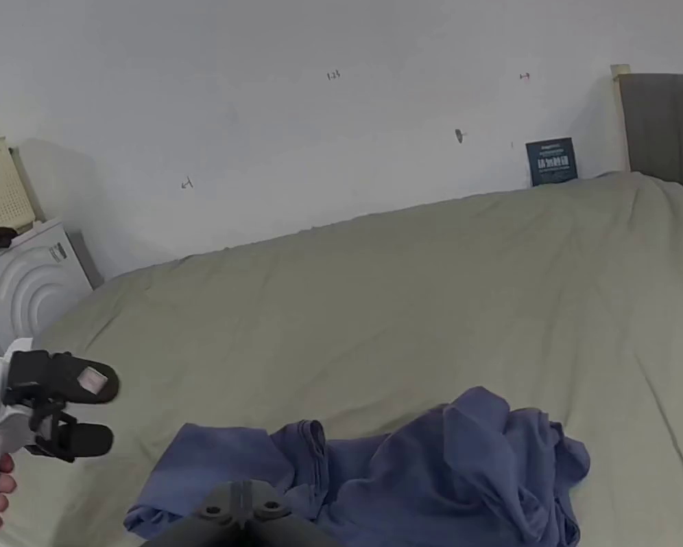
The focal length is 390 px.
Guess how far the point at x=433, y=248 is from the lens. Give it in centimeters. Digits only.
83.4
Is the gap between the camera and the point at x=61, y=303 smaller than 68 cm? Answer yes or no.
No.
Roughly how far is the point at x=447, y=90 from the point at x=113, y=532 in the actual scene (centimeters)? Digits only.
134.7
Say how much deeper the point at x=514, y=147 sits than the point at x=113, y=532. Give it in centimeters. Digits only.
88.6
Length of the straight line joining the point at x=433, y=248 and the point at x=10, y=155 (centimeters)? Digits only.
180.5
